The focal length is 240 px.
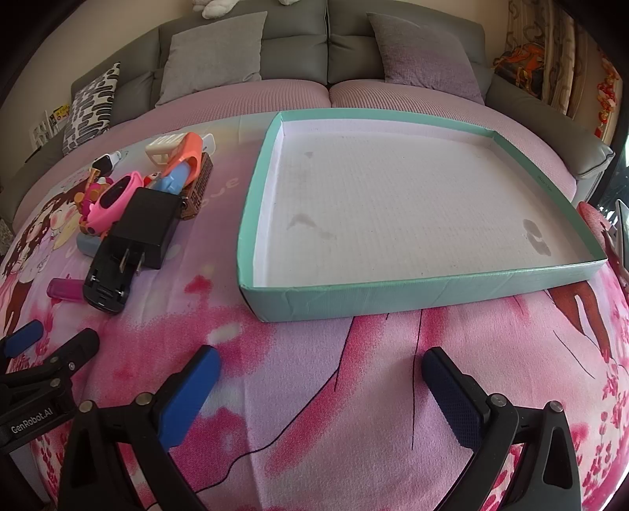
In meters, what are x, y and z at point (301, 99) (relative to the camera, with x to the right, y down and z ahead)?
(-0.037, -0.378, 0.411)

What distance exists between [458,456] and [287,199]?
18.4cm

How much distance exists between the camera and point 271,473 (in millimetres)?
72

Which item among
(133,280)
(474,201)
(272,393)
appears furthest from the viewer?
(474,201)

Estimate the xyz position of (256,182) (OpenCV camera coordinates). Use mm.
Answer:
(-39, -59, 139)

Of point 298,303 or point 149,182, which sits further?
point 149,182

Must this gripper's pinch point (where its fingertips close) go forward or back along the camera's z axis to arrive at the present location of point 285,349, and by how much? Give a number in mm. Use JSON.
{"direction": "back", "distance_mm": 23}

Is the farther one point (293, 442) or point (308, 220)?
point (308, 220)

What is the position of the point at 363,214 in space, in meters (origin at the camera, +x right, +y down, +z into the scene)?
(0.029, -0.042, 0.153)

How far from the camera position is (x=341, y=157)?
0.655 ft

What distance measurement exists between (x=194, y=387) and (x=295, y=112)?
0.862ft

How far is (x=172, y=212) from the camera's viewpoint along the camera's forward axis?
140 mm

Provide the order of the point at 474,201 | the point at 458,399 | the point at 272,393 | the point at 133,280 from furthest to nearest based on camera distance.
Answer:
the point at 474,201
the point at 133,280
the point at 272,393
the point at 458,399

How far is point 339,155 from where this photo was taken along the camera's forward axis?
7.94 inches

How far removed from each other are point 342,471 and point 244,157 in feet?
0.85

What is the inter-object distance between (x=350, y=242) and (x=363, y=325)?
2.01 inches

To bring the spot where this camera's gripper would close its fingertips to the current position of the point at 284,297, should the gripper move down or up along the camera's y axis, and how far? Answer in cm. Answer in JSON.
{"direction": "up", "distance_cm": 2.9}

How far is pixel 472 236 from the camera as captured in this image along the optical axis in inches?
5.53

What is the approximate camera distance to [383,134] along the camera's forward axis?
0.23m

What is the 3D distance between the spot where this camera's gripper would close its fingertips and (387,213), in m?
0.09

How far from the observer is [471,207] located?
0.16m

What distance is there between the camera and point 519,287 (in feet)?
0.34

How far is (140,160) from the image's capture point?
0.806 ft

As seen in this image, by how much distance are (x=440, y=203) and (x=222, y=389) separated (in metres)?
0.18

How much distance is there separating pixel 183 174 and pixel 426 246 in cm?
18.1

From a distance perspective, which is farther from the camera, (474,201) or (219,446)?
(474,201)

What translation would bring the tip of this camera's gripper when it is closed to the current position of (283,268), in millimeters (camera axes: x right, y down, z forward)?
(-20, -41, 1)
